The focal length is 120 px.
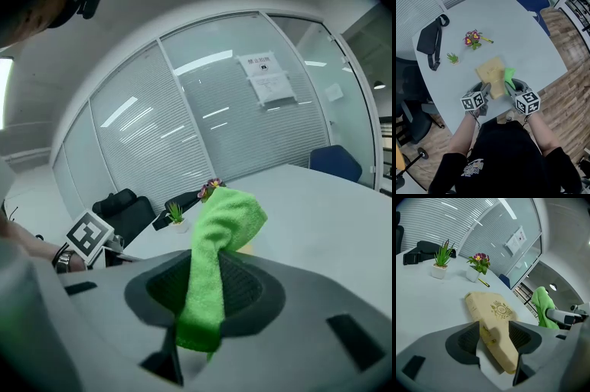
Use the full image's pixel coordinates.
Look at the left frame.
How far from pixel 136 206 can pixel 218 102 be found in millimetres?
1144

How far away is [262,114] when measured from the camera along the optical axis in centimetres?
67.6

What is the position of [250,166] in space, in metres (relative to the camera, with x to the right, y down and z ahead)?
(0.428, -0.233, 0.830)

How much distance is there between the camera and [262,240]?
23.8 centimetres

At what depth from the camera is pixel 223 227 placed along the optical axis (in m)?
0.108

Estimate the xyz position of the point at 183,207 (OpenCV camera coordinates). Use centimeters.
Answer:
(-7.9, 7.4, 71.4)

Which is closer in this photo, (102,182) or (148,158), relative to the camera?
(148,158)

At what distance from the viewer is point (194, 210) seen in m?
0.627

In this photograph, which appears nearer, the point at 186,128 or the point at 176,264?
the point at 176,264

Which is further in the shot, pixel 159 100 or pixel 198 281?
pixel 159 100

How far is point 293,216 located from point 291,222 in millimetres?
29

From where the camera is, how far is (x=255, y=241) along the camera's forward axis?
247 millimetres

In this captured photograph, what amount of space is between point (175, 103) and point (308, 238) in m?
1.122

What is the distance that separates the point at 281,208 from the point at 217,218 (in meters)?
0.320

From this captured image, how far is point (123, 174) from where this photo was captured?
1140 mm

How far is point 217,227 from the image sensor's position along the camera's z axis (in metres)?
0.106

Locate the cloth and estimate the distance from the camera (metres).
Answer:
(221, 238), 0.106 metres

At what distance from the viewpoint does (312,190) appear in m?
0.300
